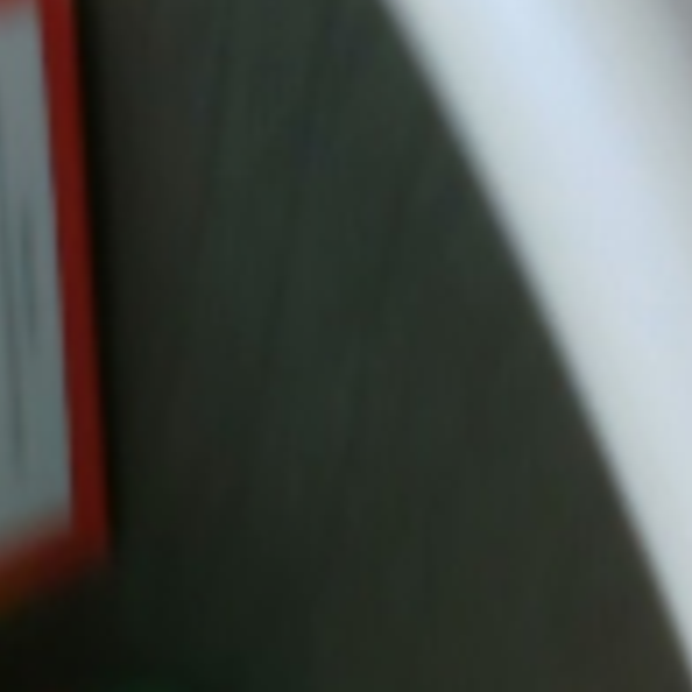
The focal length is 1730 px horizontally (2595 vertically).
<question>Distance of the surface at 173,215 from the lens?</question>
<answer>Approximately 133 millimetres.</answer>
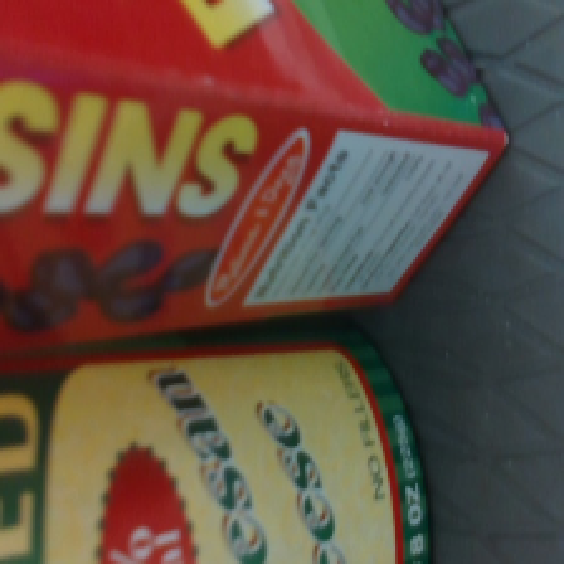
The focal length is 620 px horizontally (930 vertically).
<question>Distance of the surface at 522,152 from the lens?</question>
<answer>Approximately 113 millimetres.</answer>
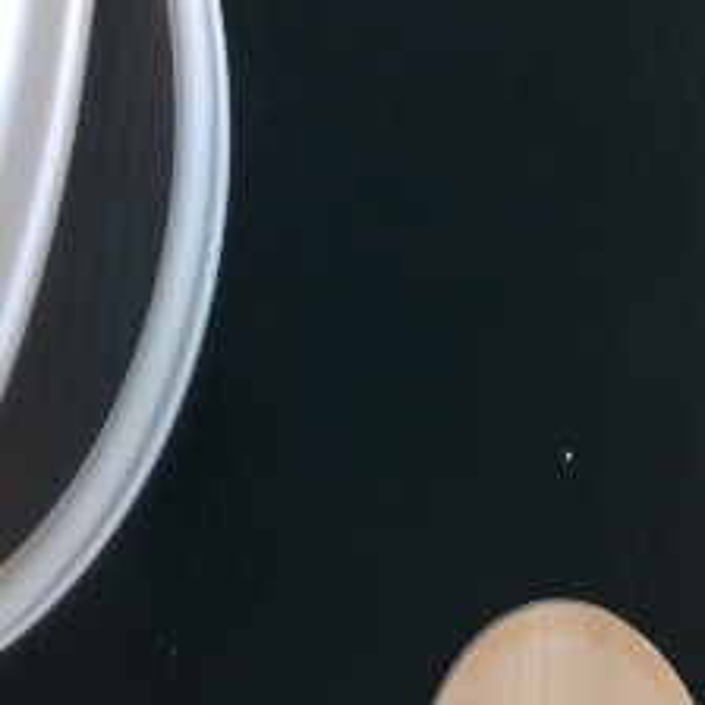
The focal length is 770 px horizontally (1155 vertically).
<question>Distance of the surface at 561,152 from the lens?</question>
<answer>Approximately 321 millimetres.</answer>
